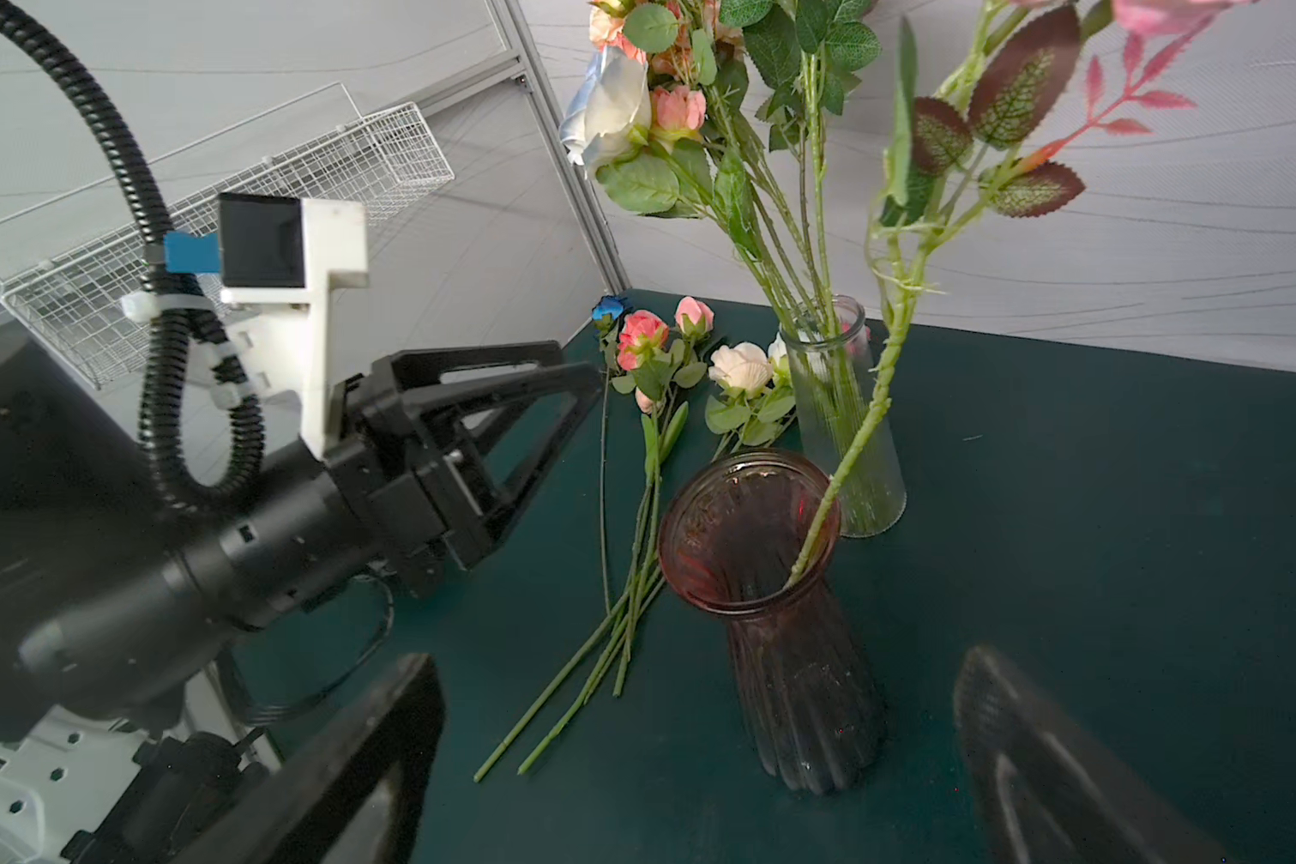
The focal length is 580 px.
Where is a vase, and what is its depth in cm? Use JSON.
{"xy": [742, 515], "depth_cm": 34.3}
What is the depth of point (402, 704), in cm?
8.7
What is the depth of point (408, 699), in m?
0.089
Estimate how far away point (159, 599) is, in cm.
22.5
